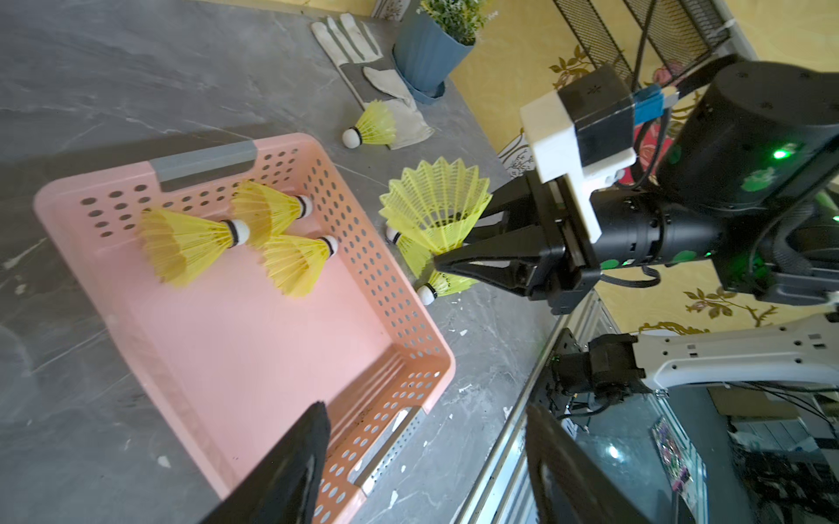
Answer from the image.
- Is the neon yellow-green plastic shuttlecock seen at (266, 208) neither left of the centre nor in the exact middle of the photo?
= no
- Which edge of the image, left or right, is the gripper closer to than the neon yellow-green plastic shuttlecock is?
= right
